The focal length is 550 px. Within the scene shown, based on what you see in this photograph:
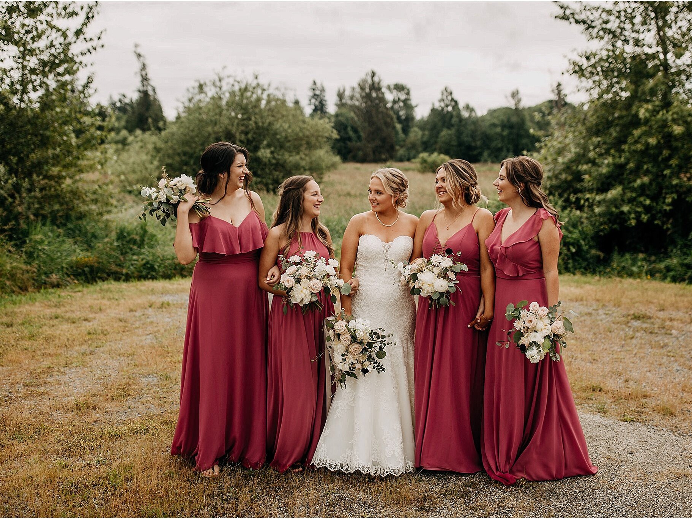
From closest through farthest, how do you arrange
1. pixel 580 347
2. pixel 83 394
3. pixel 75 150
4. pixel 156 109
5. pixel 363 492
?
pixel 363 492 → pixel 83 394 → pixel 580 347 → pixel 75 150 → pixel 156 109

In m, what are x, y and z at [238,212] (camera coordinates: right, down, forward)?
(-0.90, -0.39, 4.62)

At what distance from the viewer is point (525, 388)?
14.7ft

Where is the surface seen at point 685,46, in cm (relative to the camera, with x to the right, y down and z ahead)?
(866, -543, 1375)

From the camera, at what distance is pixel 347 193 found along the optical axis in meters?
24.4

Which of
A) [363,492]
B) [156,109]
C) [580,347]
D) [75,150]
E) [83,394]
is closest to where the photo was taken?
[363,492]

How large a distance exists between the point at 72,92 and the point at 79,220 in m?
3.14

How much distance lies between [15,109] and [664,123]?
15565 millimetres

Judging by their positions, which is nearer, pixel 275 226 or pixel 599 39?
pixel 275 226

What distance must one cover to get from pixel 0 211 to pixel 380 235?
11.3 meters

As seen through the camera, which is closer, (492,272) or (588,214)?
(492,272)

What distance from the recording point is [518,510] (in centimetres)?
408

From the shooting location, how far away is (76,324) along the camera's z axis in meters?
9.49

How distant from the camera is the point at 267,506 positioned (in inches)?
164

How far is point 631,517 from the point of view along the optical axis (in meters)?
4.05

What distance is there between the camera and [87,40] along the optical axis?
13.0 meters

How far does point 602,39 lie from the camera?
1471 cm

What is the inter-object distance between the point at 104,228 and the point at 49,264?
2.11 meters

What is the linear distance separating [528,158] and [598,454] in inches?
114

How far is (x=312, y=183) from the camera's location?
4.68 m

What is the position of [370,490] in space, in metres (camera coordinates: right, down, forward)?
(0.20, 1.84, 4.36)

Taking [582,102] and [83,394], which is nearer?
[83,394]

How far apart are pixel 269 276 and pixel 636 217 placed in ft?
43.9
